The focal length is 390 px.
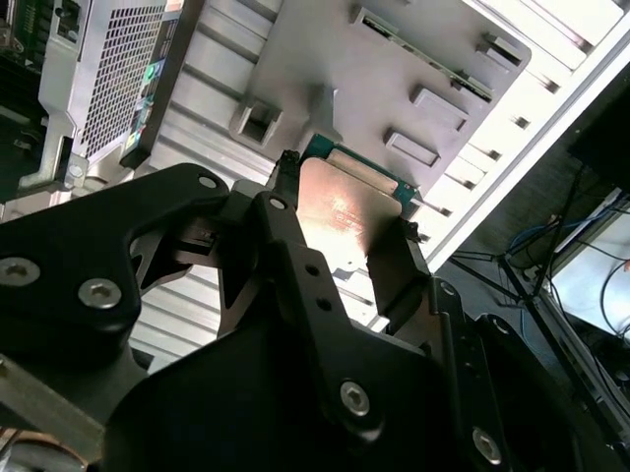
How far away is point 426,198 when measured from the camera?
43.7cm

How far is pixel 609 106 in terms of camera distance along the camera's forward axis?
1.161 metres

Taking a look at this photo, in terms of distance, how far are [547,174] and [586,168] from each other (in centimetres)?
11.4

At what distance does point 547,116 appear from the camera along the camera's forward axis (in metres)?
0.383

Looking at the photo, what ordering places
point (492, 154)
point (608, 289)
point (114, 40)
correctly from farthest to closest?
point (608, 289)
point (492, 154)
point (114, 40)

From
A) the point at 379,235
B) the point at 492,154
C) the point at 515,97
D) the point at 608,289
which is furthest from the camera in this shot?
the point at 608,289

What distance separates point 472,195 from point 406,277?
33.9 centimetres

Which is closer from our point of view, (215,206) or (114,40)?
(215,206)

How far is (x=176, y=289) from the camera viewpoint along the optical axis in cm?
52.2

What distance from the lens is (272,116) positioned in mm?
371

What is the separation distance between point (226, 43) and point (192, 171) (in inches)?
11.92

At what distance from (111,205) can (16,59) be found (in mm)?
384

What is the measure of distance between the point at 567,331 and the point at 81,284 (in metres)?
1.268

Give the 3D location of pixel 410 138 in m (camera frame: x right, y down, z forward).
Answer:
(0.098, -0.096, 0.391)

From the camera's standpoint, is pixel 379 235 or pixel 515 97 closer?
pixel 379 235

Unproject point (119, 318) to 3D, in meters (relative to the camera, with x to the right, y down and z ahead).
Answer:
(-0.031, 0.013, 0.062)

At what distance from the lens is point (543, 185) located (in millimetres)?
1314

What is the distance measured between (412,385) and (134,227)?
6.5 cm

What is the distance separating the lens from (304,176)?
14.0 centimetres

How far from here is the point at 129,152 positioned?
0.381m

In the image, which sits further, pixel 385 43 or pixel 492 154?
pixel 492 154

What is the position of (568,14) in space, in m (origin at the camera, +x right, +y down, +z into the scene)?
(0.222, -0.192, 0.336)

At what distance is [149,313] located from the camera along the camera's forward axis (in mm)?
549
